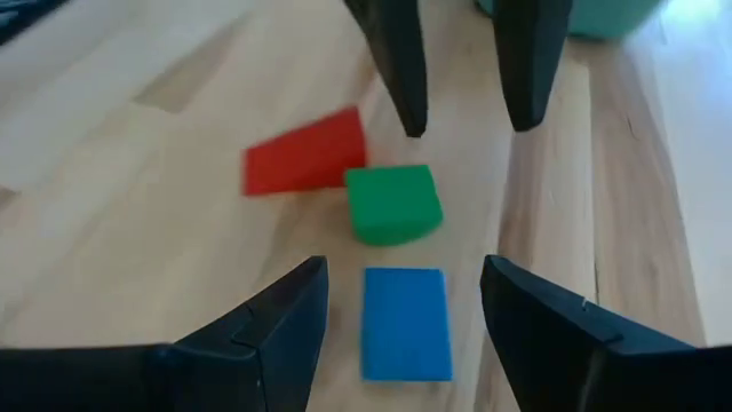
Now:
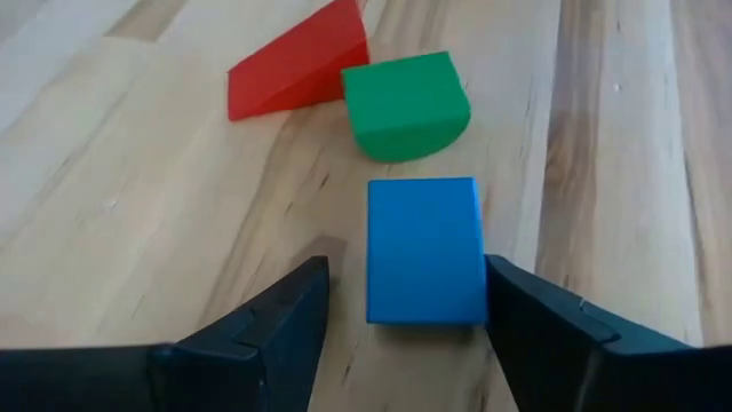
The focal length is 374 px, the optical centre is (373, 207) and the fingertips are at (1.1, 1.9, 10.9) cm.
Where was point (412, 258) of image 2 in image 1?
[398, 333]
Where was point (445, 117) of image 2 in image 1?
[424, 219]
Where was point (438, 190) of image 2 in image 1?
[417, 281]
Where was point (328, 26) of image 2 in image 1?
[337, 133]
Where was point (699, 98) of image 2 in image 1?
[607, 216]
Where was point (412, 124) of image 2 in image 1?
[398, 222]
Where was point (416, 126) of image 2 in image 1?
[402, 224]
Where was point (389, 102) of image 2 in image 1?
[382, 203]
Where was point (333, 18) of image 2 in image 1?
[341, 127]
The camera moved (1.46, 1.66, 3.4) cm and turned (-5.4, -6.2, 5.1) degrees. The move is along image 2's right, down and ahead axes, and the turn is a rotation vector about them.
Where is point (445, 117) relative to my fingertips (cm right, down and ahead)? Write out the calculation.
Same point in image 1: (424, 219)
Lens distortion: small
Corrected for the turn = (424, 219) rotated by (5.4, 6.2, -5.1) degrees = (465, 177)
Parallax in y = 177 - 117 = 60 px
Pixels from centre = 177 - 207 = -30 px
Depth = (focal length · move down - pixels from centre · move ahead) / parallax = (374 · 1.66 - (-30) · 3.4) / 60 = (620.84 - (-102)) / 60 = 722.84 / 60 = 12.0 cm
Right of the camera = (x - centre x) · depth / focal length = (445 - 373) · 12.0 / 374 = 2.3 cm
Down from the camera = (y - centre y) · depth / focal length = (117 - 207) · 12.0 / 374 = -2.9 cm
Offset = (right, down, depth) - fingertips = (2.3, -2.9, 12.0) - (1.1, 1.9, 10.9) = (1.2, -4.8, 1.1) cm
Between the fingers? no
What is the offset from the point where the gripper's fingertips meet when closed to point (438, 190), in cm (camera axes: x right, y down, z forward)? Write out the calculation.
Same point in image 1: (417, 281)
Lens distortion: small
Corrected for the turn = (417, 281) rotated by (5.4, 6.2, -5.1) degrees = (463, 240)
Parallax in y = 240 - 190 = 50 px
Pixels from centre = 240 - 207 = 33 px
Depth = (focal length · move down - pixels from centre · move ahead) / parallax = (374 · 1.66 - 33 · 3.4) / 50 = (620.84 - 112.2) / 50 = 508.64 / 50 = 10.2 cm
Right of the camera = (x - centre x) · depth / focal length = (438 - 373) · 10.2 / 374 = 1.8 cm
Down from the camera = (y - centre y) · depth / focal length = (190 - 207) · 10.2 / 374 = -0.5 cm
Offset = (right, down, depth) - fingertips = (1.8, -0.5, 10.2) - (1.1, 1.9, 10.9) = (0.7, -2.4, -0.7) cm
Between the fingers? no
